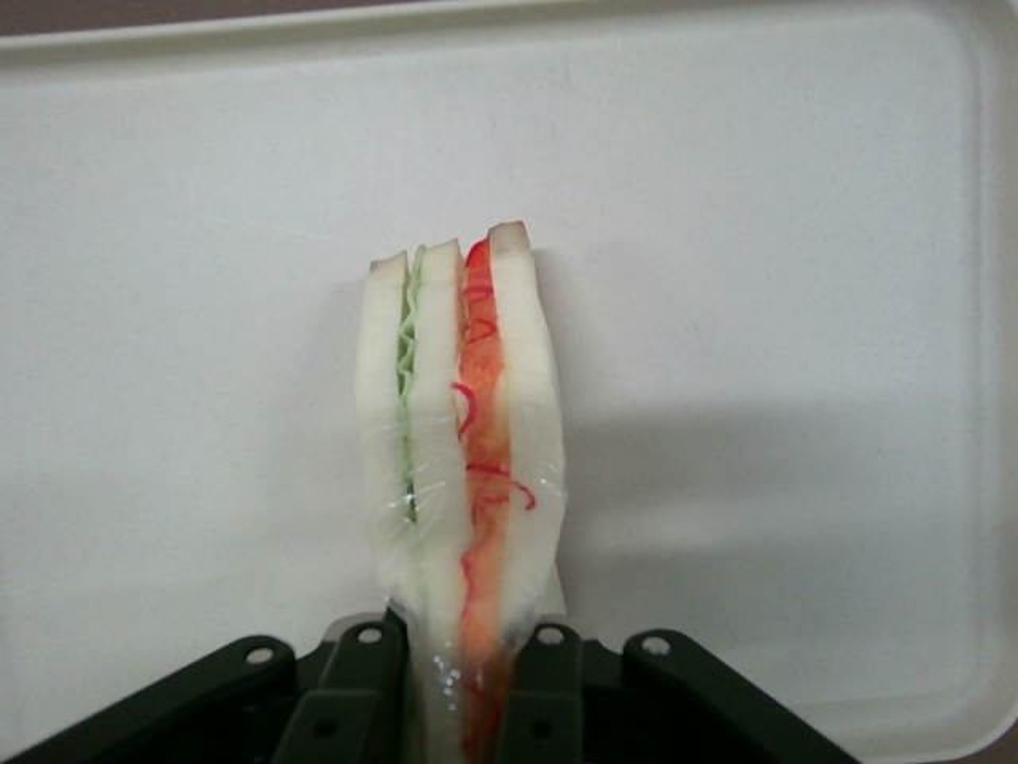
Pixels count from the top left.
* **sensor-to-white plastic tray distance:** 215 millimetres
